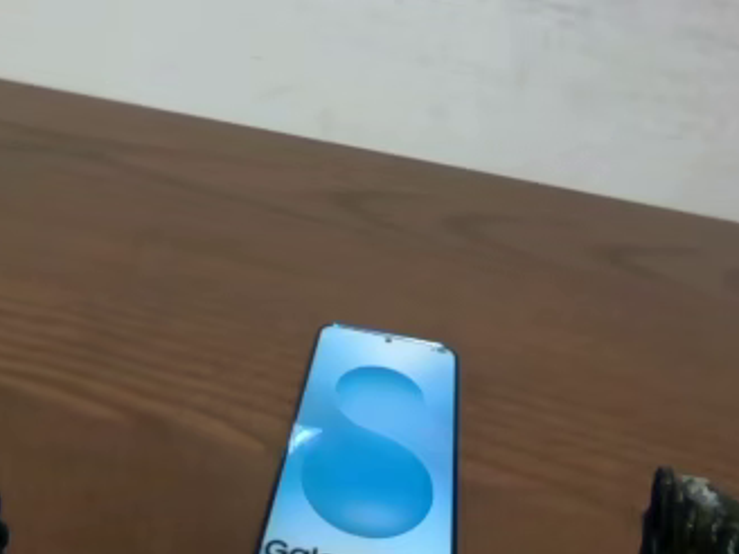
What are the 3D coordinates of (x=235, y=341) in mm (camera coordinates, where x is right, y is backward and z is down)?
(-70, -381, 33)

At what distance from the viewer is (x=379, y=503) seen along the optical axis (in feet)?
0.988

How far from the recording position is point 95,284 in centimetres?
39.8

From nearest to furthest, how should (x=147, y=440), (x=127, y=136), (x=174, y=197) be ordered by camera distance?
(x=147, y=440)
(x=174, y=197)
(x=127, y=136)

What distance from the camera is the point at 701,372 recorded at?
0.431 m

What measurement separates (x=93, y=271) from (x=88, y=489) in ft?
0.512

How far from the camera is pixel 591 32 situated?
1.831ft

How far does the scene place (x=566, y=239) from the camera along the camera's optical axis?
542 mm

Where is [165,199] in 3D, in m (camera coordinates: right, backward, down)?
(-0.139, -0.491, -0.053)

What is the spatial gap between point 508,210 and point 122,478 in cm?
36.5

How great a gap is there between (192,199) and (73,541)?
10.87 inches

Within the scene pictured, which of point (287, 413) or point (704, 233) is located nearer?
point (287, 413)

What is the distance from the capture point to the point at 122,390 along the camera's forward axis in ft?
1.099

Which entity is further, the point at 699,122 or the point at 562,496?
the point at 699,122

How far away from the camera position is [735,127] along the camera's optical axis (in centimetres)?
59.0

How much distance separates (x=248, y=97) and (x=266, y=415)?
0.343 metres

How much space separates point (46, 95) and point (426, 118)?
322 millimetres

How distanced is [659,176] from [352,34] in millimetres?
278

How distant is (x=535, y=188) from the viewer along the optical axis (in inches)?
24.09

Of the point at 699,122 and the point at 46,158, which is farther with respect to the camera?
the point at 699,122

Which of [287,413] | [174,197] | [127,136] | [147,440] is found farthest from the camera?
[127,136]

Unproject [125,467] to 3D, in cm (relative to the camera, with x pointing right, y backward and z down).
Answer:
(-10.2, -30.0, 7.9)

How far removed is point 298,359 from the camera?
37.8cm
